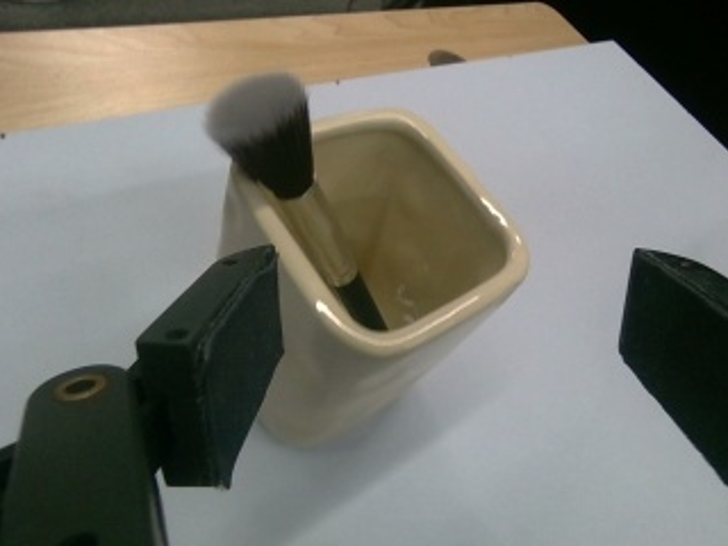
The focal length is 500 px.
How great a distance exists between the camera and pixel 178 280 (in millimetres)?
242

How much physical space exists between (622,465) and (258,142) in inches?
9.89

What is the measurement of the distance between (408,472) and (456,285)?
0.093 metres

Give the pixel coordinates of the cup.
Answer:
(376,285)

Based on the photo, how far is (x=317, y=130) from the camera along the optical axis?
0.540ft

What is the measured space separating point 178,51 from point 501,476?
0.345 m

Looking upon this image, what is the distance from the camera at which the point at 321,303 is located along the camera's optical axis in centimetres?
13.2

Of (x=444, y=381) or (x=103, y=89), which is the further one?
(x=103, y=89)

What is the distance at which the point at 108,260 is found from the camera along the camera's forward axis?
238 millimetres

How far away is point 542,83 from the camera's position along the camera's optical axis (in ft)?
1.500

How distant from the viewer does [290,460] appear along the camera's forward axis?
213 millimetres

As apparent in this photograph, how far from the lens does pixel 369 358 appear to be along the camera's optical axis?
0.429ft

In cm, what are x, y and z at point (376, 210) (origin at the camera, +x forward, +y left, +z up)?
(21.3, -0.6, 2.7)

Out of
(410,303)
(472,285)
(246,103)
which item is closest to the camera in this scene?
(246,103)

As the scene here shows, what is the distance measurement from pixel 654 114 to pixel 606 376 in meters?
0.344

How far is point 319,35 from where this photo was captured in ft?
1.386

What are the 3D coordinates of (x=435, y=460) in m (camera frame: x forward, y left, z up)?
(0.231, -0.034, -0.089)

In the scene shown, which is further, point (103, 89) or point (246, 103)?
point (103, 89)
